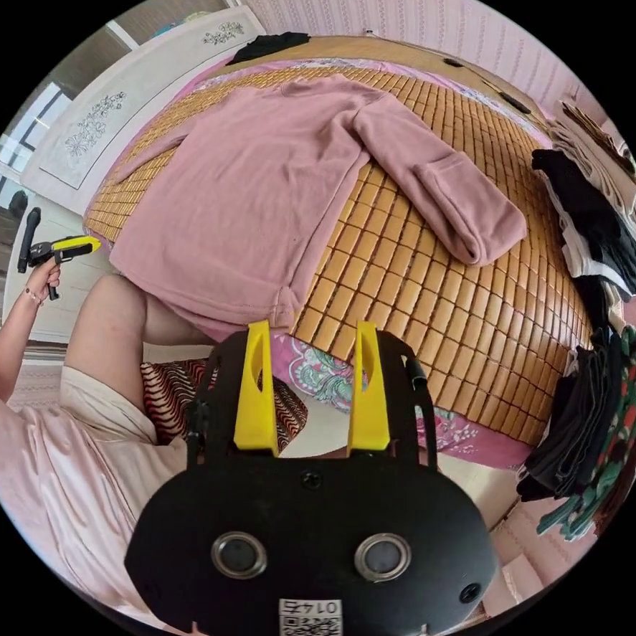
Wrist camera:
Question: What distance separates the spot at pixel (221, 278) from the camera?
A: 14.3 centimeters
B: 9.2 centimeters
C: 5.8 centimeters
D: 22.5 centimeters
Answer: D

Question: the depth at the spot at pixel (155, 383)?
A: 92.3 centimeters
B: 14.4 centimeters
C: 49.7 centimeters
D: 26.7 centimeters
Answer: D

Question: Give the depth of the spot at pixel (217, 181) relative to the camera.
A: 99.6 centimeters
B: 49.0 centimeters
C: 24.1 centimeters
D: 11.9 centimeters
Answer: C

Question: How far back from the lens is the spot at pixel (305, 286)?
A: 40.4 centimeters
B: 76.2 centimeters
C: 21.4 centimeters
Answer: C

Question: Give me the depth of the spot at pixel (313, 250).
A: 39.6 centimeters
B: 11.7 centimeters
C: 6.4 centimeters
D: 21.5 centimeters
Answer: D

